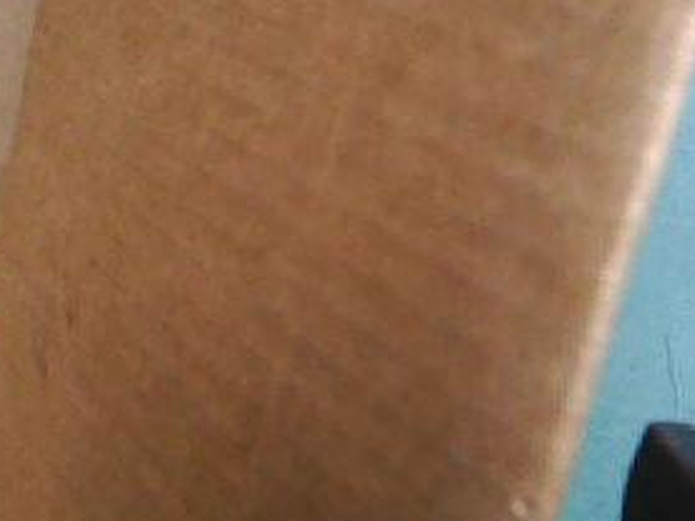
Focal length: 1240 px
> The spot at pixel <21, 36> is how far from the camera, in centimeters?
~19.3cm
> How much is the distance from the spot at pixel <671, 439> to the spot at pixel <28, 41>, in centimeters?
~12.1cm
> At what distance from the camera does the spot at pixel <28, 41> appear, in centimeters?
~19.3cm
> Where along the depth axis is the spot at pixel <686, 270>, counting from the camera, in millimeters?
~202mm
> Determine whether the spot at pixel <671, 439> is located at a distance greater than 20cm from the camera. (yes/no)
no
